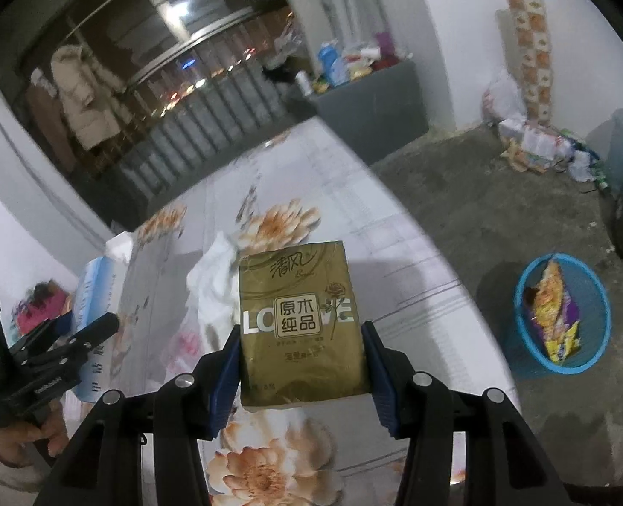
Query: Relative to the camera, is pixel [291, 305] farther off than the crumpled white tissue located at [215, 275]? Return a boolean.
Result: false
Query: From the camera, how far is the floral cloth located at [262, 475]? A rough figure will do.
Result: ~14 centimetres
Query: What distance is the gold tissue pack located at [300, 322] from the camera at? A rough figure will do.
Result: ~10 centimetres
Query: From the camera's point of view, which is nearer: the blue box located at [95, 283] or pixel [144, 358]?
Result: the blue box located at [95, 283]
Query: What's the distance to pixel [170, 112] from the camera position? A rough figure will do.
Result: ~181 centimetres
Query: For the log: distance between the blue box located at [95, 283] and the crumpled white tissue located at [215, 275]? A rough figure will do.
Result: ~14 centimetres
